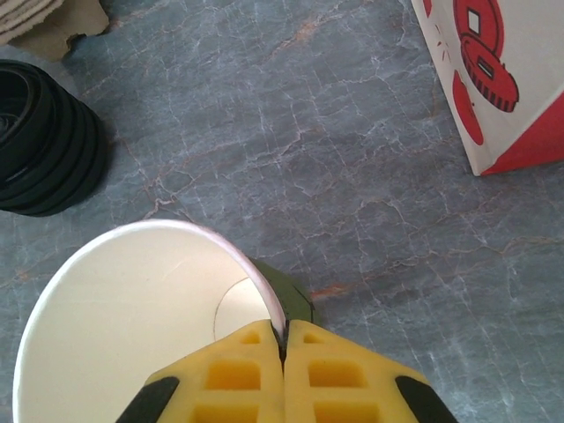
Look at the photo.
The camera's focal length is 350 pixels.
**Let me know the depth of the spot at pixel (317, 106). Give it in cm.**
21.5 centimeters

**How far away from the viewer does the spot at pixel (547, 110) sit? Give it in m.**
0.110 meters

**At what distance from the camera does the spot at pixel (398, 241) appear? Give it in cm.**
18.6 centimeters

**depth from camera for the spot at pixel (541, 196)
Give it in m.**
0.171 meters

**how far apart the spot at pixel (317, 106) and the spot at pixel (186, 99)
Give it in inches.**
3.8 inches

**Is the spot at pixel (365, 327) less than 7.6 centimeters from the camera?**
no

